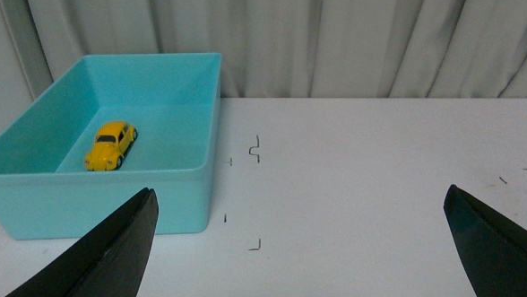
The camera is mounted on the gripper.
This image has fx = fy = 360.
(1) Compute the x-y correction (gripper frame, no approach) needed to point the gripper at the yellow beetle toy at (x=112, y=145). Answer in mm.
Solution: You'd move 216 mm left and 212 mm down.
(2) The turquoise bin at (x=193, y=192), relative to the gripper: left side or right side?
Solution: I'm going with left.
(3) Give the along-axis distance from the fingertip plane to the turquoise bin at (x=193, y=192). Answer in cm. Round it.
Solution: 20 cm more.
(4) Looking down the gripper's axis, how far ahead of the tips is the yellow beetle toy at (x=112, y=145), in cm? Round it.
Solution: Roughly 33 cm.
